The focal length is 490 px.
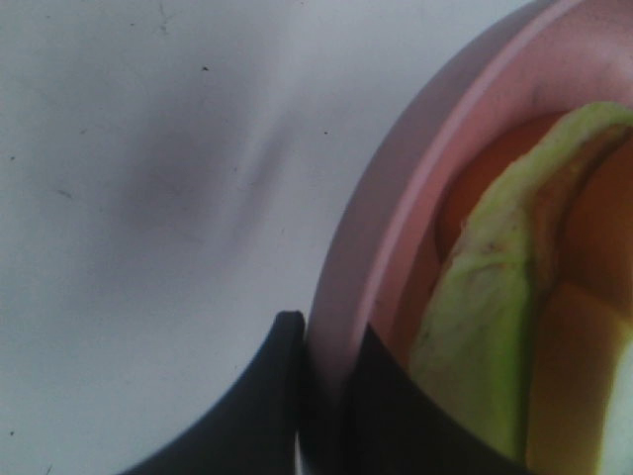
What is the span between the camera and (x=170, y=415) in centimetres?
23.9

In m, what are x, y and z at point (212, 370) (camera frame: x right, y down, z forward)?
(-0.052, 0.077, 0.250)

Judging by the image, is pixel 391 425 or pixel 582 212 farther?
pixel 582 212

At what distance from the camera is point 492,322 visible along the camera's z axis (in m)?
0.12

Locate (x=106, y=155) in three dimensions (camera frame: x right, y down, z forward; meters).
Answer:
(-0.088, -0.026, 0.209)

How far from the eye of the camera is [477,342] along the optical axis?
121 mm

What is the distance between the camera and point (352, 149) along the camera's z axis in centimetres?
28.7

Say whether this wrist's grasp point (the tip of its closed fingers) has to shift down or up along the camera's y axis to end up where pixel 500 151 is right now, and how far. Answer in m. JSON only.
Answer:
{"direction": "up", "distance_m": 0.048}

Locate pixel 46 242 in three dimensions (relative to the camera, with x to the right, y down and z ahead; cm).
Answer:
(-10.8, 1.0, 20.0)

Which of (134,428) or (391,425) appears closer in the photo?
(391,425)

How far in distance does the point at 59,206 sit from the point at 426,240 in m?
0.15

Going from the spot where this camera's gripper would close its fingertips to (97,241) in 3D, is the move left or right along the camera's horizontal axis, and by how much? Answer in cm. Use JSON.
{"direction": "left", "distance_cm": 9.3}

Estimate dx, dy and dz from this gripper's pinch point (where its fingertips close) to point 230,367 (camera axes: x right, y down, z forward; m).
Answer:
(-0.044, 0.046, 0.136)

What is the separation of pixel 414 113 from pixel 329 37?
7.42 inches

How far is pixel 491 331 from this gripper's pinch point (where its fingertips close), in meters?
0.04

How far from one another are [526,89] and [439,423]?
90 millimetres

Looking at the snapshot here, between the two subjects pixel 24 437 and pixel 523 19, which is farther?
pixel 24 437

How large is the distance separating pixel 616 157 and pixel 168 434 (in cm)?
22.2

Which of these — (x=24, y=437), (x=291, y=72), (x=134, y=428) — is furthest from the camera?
(x=291, y=72)

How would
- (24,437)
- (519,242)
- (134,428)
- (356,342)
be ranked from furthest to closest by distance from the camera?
(134,428) → (24,437) → (519,242) → (356,342)

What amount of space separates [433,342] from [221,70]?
168 millimetres

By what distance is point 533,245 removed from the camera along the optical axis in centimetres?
11.9

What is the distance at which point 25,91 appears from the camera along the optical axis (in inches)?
7.45

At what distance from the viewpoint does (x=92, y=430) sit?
0.22 m

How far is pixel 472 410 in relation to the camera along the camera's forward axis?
124 millimetres

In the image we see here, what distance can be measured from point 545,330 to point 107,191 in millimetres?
174

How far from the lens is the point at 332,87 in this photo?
0.898 feet
